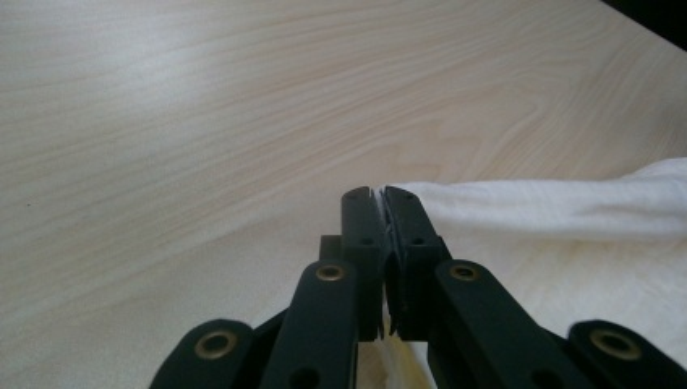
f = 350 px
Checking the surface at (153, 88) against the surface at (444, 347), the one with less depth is the surface at (444, 347).
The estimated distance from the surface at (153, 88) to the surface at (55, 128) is four centimetres.
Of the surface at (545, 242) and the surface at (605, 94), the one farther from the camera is the surface at (605, 94).
